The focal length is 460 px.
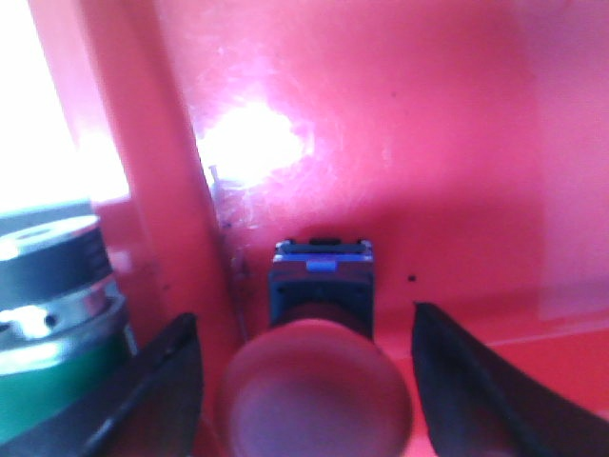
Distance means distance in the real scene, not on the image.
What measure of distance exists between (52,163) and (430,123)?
127mm

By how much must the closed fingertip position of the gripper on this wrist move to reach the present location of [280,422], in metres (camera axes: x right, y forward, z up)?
(-0.006, -0.027, -0.007)

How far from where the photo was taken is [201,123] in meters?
0.155

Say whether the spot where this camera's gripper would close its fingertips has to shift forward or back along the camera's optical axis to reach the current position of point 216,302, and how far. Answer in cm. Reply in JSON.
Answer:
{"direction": "forward", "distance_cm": 3.7}

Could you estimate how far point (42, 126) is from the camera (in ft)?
0.518

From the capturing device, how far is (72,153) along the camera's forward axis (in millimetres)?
160

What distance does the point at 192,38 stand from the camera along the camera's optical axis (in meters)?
0.150

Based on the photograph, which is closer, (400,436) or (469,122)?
(400,436)

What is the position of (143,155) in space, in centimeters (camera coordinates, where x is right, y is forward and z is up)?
(-4.7, 13.3, 1.8)

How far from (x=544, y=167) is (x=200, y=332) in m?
0.121

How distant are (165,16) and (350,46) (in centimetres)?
5.9

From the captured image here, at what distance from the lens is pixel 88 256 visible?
0.111 meters

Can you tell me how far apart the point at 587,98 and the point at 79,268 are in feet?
0.501

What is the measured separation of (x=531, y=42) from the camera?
144 millimetres

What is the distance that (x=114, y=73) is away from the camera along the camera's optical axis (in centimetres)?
13.1

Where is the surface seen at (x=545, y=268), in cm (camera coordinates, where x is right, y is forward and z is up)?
(8.0, 15.8, -1.7)

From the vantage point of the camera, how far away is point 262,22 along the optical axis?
0.148 metres

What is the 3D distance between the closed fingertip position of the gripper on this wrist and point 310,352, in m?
0.027

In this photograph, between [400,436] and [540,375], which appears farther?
[540,375]

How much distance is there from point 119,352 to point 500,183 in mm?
124

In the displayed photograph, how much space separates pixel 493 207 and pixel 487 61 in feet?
0.152

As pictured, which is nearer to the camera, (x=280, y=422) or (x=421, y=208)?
(x=280, y=422)

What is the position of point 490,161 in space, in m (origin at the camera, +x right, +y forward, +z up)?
(0.059, 0.152, 0.019)

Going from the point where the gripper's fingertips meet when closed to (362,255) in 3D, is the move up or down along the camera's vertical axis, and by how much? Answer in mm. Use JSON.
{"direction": "up", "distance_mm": 20}

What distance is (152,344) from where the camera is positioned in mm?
96
